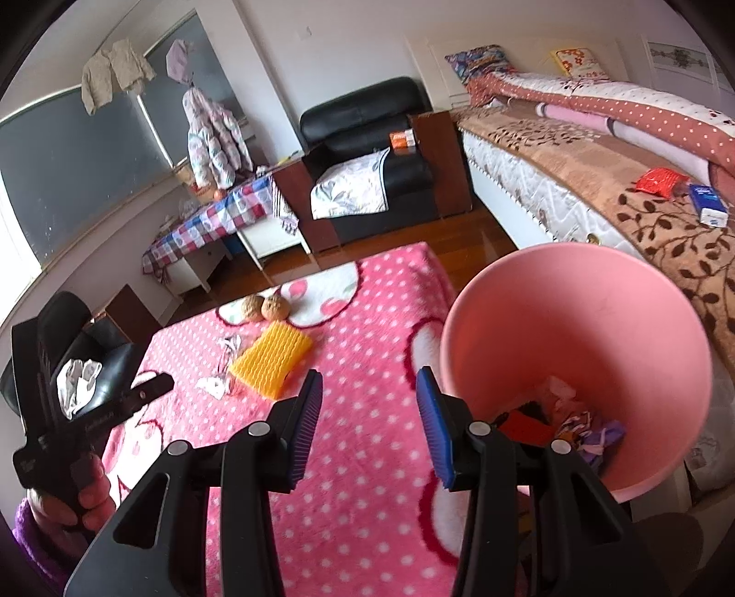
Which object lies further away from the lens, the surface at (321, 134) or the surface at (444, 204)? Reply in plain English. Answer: From the camera's viewpoint, the farther of the surface at (321, 134) and the surface at (444, 204) is the surface at (321, 134).
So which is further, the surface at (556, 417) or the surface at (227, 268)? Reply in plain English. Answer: Between the surface at (556, 417) and the surface at (227, 268), the more distant from the lens is the surface at (227, 268).
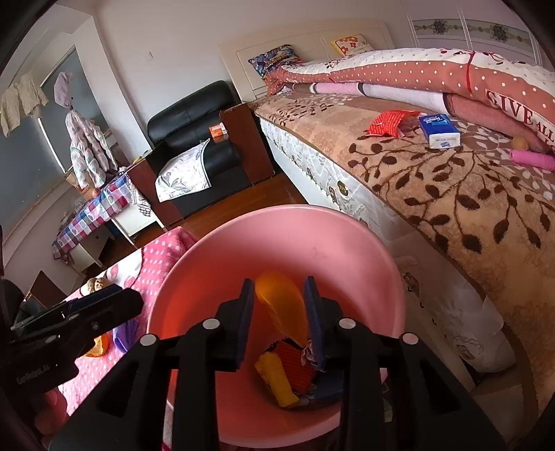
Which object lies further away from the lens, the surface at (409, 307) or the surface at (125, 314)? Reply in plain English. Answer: From the camera's viewpoint, the farther of the surface at (409, 307) and the surface at (125, 314) is the surface at (409, 307).
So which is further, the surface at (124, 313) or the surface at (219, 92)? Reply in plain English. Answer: Between the surface at (124, 313) and the surface at (219, 92), the more distant from the lens is the surface at (219, 92).
